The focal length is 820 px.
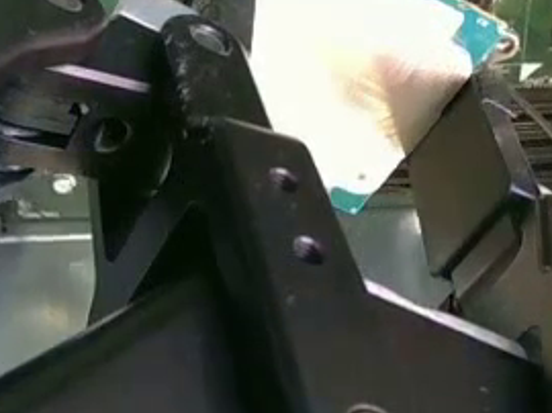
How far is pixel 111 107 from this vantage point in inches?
4.14

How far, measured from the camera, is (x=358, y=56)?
0.14m

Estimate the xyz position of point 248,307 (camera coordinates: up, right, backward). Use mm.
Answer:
(-9, -2, -73)

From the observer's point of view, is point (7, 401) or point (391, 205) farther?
point (391, 205)

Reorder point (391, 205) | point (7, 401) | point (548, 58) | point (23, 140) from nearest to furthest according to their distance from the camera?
1. point (7, 401)
2. point (23, 140)
3. point (548, 58)
4. point (391, 205)

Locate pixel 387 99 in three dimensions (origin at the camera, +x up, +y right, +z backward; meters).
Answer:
(0.020, 0.020, -0.147)

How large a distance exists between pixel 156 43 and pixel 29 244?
0.19 metres

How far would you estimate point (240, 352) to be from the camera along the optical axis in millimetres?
73

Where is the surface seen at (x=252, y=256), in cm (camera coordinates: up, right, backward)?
(-0.4, -0.2, -7.5)

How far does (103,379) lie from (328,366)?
18mm

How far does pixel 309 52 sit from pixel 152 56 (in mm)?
37

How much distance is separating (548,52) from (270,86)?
0.14 m

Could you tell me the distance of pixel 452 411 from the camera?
8.1 cm

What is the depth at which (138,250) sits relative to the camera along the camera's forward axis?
0.10m

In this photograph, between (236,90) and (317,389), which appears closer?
(317,389)

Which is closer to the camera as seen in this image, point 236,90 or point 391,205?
point 236,90

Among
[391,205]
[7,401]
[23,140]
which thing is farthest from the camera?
[391,205]

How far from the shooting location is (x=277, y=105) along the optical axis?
0.15 m

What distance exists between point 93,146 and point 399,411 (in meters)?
0.06

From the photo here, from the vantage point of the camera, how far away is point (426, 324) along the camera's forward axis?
0.294ft

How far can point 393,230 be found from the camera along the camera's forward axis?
0.28 metres

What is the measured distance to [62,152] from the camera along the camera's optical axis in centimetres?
10.3

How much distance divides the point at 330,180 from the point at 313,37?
0.107ft
